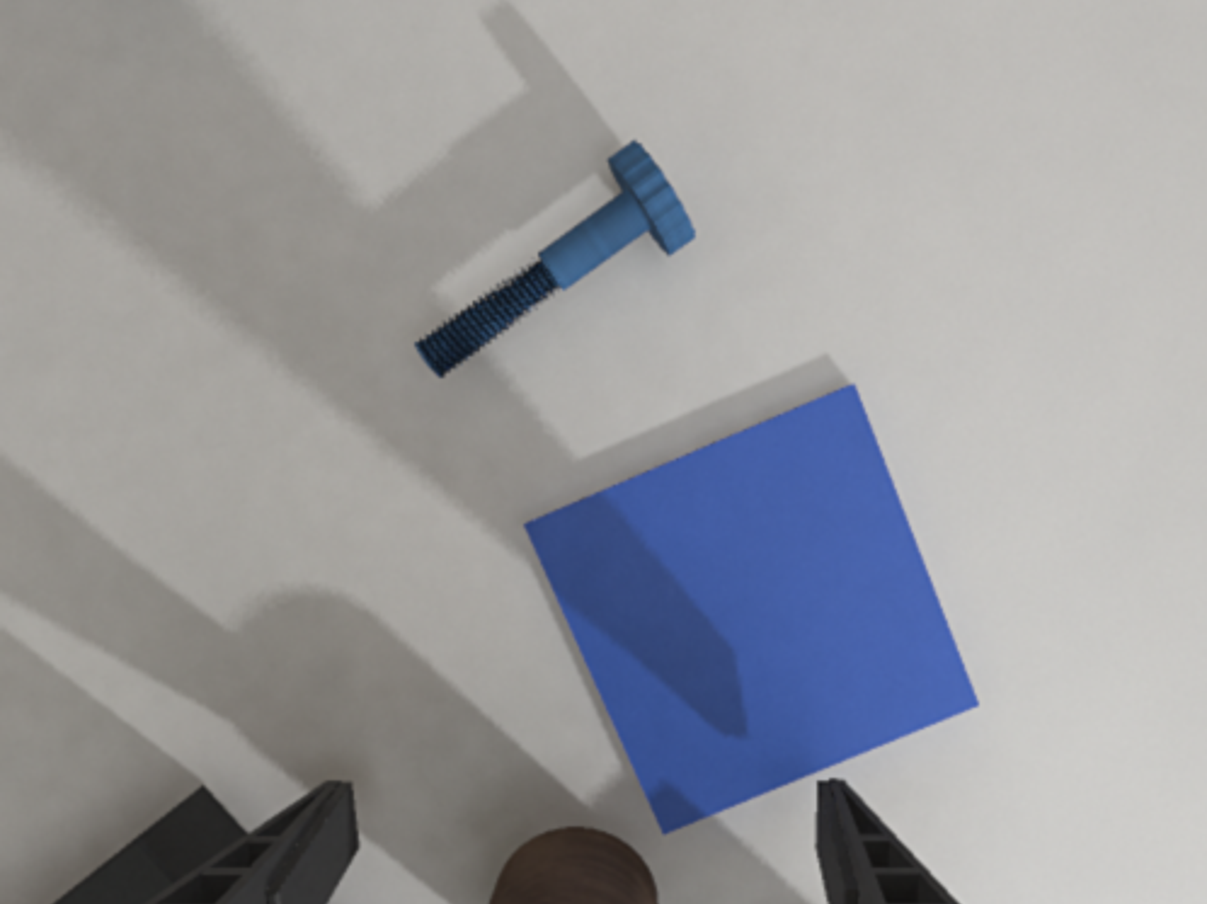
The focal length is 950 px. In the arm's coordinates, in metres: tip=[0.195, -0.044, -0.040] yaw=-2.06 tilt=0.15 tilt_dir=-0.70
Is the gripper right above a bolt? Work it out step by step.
Bolt: pixel (568, 258)
Spot straight below the gripper: (591, 782)
Gap right in the picture ≈ -0.001 m
Gap up in the picture ≈ 0.099 m
Picture right, in the arm's axes = (cos(yaw), sin(yaw)) = (cos(-2.06), sin(-2.06)) = (-0.470, -0.883)
Picture up, in the arm's axes = (-sin(yaw), cos(yaw)) = (0.883, -0.470)
Move = gap right * picture right + gap up * picture up = -0.001 * (-0.470, -0.883) + 0.099 * (0.883, -0.470) = (0.088, -0.046) m
New position = tip + move = (0.195, -0.044) + (0.088, -0.046) = (0.283, -0.090) m
Distance to move = sqrt(0.088^2 + (-0.046)^2) = 0.099 m
Lined up (within 0.02 m)? 0.099 >= 0.02, so no
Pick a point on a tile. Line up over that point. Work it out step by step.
Tile: pixel (754, 609)
Spot straight below the gripper: (591, 782)
Gap right in the picture ≈ 0.032 m
Gap up in the picture ≈ 0.035 m
Picture right, in the arm's axes = (cos(yaw), sin(yaw)) = (cos(-2.06), sin(-2.06)) = (-0.470, -0.883)
Picture up, in the arm's axes = (-sin(yaw), cos(yaw)) = (0.883, -0.470)
Move = gap right * picture right + gap up * picture up = 0.032 * (-0.470, -0.883) + 0.035 * (0.883, -0.470) = (0.016, -0.045) m
New position = tip + move = (0.195, -0.044) + (0.016, -0.045) = (0.211, -0.089) m
Distance to move = sqrt(0.016^2 + (-0.045)^2) = 0.048 m
Already lined up (within 0.02 m)? 0.048 >= 0.02, so no
